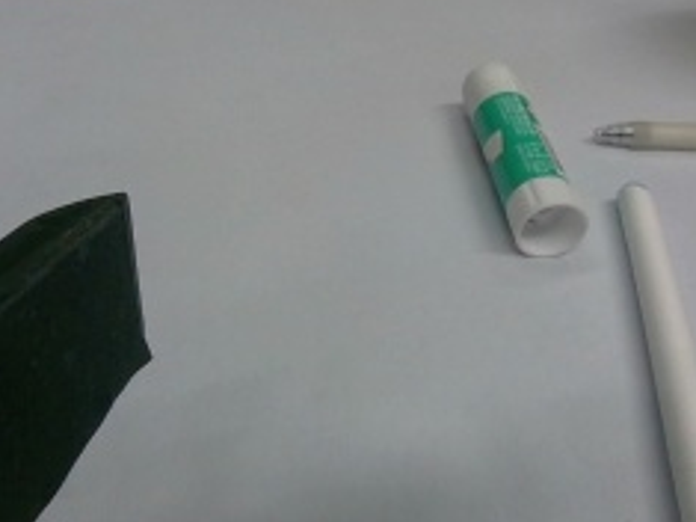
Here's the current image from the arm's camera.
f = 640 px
Would rotating the camera to the left push the white stick located at (694, 455) further from the centre of view?
[A] yes
[B] no
A
A horizontal line sweeps up the photo from the bottom edge. Which of the white stick located at (694, 455) or the glue stick located at (546, 217) does it touch first?
[A] the glue stick
[B] the white stick
B
If the white stick located at (694, 455) were shoved to the left across the picture, would it head toward the edge or the middle?
[A] the edge
[B] the middle
B
Reading the image line by line, starting at the top like a page of text, which of the white stick located at (694, 455) or the glue stick located at (546, 217) comes earlier?
[A] the glue stick
[B] the white stick
A
